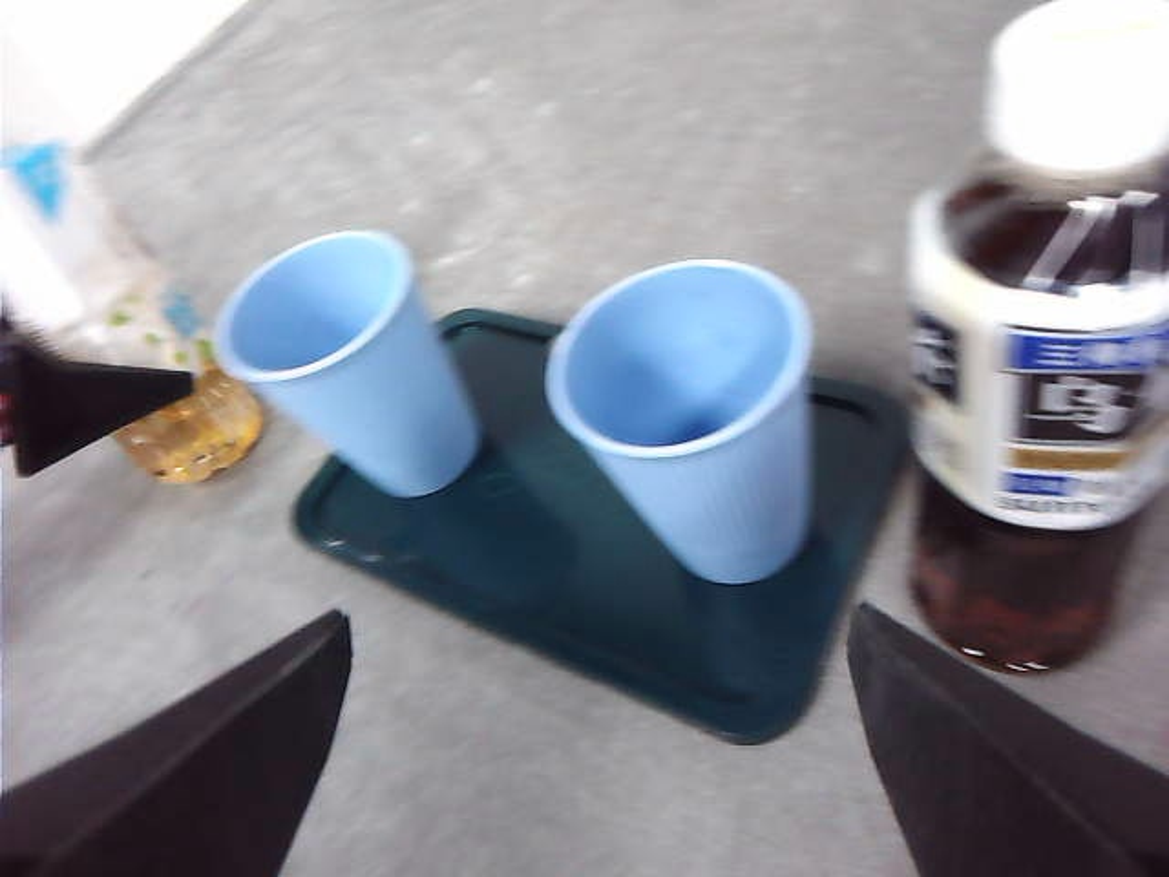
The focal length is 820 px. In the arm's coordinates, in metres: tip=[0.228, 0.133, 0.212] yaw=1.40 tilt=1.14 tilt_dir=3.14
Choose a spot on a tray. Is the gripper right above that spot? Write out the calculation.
Tray: pixel (530, 549)
Where the gripper would land: below the picture
Gap right in the picture ≈ -0.092 m
Gap up in the picture ≈ 0.146 m
Picture right, in the arm's axes = (cos(yaw), sin(yaw)) = (cos(1.40), sin(1.40)) = (0.170, 0.985)
Picture up, in the arm's axes = (-sin(yaw), cos(yaw)) = (-0.985, 0.170)
Move = gap right × picture right + gap up × picture up = -0.092 × (0.170, 0.985) + 0.146 × (-0.985, 0.170) = (-0.159, -0.066) m
New position = tip + move = (0.228, 0.133) + (-0.159, -0.066) = (0.069, 0.067) m
Distance to move = √((-0.159)² + (-0.066)²) = 0.172 m
Lined up (within 0.02 m)? 0.172 ≥ 0.02, so no
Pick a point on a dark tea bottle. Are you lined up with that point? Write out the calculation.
Dark tea bottle: pixel (1042, 254)
Where the gripper would land: below the picture
Gap right in the picture ≈ 0.084 m
Gap up in the picture ≈ 0.070 m
Picture right, in the arm's axes = (cos(yaw), sin(yaw)) = (cos(1.40), sin(1.40)) = (0.170, 0.985)
Picture up, in the arm's axes = (-sin(yaw), cos(yaw)) = (-0.985, 0.170)
Move = gap right × picture right + gap up × picture up = 0.084 × (0.170, 0.985) + 0.070 × (-0.985, 0.170) = (-0.055, 0.095) m
New position = tip + move = (0.228, 0.133) + (-0.055, 0.095) = (0.173, 0.228) m
Distance to move = √((-0.055)² + 0.095²) = 0.110 m
Lined up (within 0.02 m)? 0.110 ≥ 0.02, so no
